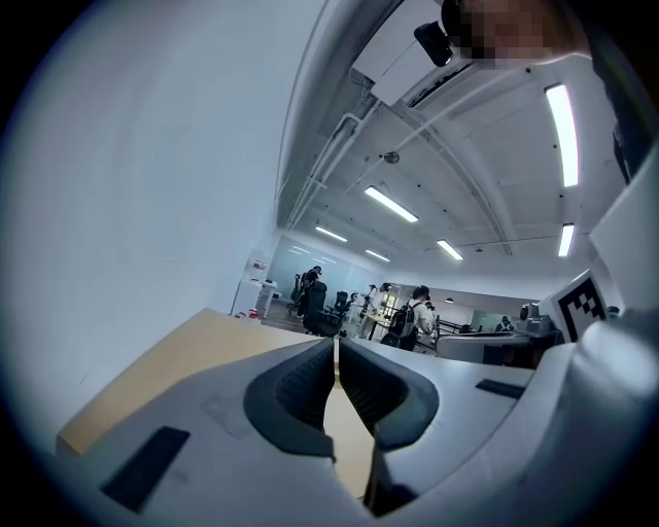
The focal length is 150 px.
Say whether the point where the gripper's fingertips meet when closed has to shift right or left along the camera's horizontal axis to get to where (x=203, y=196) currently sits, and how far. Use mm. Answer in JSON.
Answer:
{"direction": "left", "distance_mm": 462}

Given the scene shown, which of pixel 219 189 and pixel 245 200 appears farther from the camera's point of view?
pixel 245 200

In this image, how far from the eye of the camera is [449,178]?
2173 mm

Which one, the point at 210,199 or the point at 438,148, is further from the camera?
the point at 438,148

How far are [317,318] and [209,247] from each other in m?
2.00

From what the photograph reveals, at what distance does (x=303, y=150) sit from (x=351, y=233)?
299.8 centimetres

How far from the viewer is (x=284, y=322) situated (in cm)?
320.2

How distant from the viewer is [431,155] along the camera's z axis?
6.350 ft

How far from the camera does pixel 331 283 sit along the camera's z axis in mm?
4991

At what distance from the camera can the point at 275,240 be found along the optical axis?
15.623ft

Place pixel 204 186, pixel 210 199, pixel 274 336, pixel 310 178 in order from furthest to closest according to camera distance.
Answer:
pixel 310 178, pixel 274 336, pixel 210 199, pixel 204 186

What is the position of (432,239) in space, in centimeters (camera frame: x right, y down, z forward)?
(322.5, -75.3, 443.2)

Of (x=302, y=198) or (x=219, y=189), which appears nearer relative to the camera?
(x=219, y=189)

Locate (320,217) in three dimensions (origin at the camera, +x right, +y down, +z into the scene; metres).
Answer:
(-0.353, -1.462, 4.901)

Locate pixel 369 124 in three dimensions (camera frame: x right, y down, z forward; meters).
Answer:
(0.557, -2.074, 1.831)

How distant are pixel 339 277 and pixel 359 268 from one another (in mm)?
769

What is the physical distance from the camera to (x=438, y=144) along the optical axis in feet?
5.26

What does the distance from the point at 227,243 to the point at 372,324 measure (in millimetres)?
3596

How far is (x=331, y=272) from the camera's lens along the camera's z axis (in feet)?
16.35

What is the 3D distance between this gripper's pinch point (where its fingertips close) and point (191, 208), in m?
0.59

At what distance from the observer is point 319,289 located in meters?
2.70

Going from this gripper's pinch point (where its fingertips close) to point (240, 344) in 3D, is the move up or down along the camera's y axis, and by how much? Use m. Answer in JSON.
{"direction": "down", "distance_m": 0.332}

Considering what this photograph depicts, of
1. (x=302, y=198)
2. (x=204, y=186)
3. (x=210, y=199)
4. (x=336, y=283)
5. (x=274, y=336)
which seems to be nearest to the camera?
(x=204, y=186)

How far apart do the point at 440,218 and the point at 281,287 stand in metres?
4.96

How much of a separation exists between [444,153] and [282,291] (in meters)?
5.17

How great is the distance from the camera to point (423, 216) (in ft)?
11.77

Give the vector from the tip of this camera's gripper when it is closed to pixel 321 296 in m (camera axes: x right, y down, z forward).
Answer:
(-0.182, 0.548, 2.588)
